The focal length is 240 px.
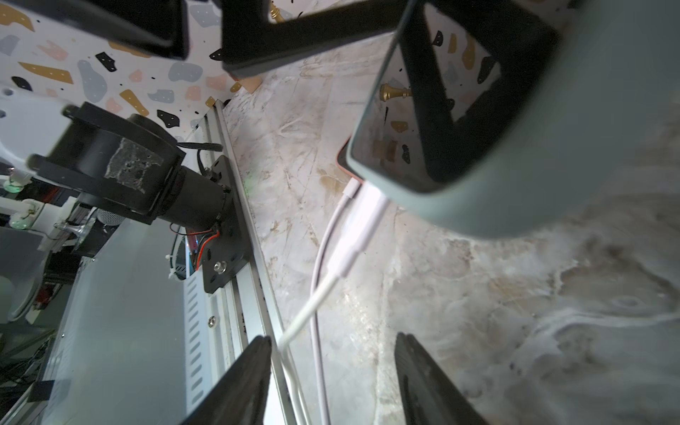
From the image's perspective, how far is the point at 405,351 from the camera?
0.288ft

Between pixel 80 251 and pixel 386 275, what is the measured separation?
31.29 inches

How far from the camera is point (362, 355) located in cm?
15.5

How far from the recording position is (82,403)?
13.21 inches

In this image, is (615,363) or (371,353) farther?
(371,353)

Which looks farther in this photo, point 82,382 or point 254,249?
point 82,382

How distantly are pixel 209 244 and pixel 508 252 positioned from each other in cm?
29.9

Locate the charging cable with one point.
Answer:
(363,216)

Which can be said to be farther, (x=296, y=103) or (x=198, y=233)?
(x=296, y=103)

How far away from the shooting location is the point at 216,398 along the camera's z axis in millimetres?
64

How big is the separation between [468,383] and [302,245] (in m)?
0.149

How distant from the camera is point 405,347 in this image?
0.288ft

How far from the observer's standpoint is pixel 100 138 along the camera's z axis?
19.9 cm

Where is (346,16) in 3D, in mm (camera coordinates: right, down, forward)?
(4, -59, 78)

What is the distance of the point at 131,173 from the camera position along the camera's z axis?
21.6cm

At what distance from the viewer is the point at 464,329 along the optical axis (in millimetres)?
131

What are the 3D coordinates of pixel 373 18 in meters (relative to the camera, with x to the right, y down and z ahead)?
(0.013, -0.059, 0.078)

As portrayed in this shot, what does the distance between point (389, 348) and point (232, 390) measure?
108mm
